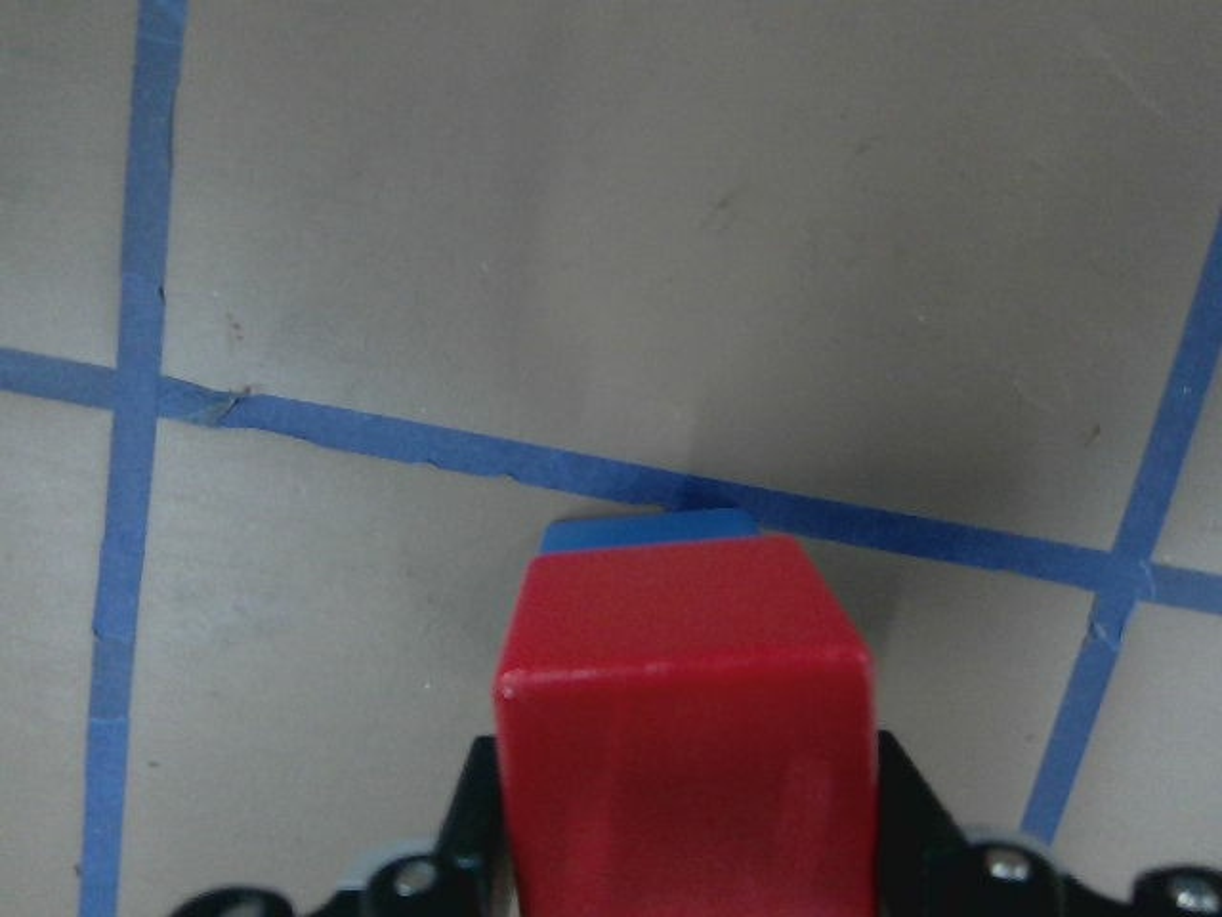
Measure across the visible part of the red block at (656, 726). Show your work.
Actual size ≈ 5.3 cm
Edges: (499, 726), (873, 726)
Size in the image = 873 − 499 = 374 px
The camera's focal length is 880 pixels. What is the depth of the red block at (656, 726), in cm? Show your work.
Depth = focal length × actual size / size in the image = 880 × 5.3 / 374 = 12.5 cm
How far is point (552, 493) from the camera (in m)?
0.210
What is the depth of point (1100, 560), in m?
0.215
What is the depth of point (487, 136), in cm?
19.3
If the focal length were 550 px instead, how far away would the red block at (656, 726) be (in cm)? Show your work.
Depth = focal length × actual size / size in the image = 550 × 5.3 / 374 = 7.8 cm
